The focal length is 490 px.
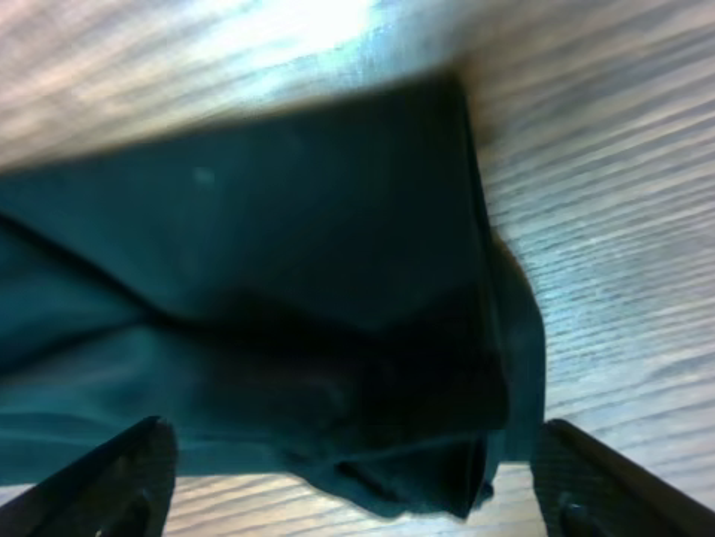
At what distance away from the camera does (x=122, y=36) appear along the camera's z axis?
0.12 m

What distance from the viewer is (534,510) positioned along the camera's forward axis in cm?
19.6

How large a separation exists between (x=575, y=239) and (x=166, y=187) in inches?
4.59

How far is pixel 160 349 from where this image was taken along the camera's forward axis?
164 mm

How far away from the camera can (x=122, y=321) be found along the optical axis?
164 mm

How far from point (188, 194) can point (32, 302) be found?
0.241 feet

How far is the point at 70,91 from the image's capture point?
12.9 centimetres

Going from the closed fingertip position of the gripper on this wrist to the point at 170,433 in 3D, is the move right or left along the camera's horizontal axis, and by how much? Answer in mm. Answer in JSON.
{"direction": "left", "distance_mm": 36}

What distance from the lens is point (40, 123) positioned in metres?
0.13

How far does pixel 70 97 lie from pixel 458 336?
13.0 centimetres

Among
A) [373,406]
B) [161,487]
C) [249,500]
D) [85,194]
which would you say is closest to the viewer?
[161,487]

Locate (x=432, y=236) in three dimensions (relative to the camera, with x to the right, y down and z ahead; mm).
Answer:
(21, -9, 136)

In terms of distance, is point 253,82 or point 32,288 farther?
point 32,288

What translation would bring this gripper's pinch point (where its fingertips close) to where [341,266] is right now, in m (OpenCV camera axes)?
(-0.004, -0.035, 0.050)

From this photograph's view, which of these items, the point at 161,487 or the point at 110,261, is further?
the point at 110,261

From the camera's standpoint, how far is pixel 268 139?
128 mm

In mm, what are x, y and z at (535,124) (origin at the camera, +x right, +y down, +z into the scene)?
(44, -35, 119)

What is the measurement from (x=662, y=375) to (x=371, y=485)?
11.1 cm

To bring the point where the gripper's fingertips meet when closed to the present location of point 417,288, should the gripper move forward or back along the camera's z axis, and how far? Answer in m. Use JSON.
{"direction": "forward", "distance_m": 0.050}

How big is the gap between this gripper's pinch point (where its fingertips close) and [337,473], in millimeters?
104

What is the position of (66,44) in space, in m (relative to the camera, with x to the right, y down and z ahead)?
(-0.075, -0.058, 0.122)

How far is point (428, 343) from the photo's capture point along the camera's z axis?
0.510ft

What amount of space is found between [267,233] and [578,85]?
90 millimetres

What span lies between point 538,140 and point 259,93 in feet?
0.23

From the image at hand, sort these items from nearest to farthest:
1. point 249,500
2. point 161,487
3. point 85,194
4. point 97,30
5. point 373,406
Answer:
point 161,487
point 97,30
point 85,194
point 373,406
point 249,500

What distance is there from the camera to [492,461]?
179mm

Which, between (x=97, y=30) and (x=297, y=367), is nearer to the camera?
(x=97, y=30)
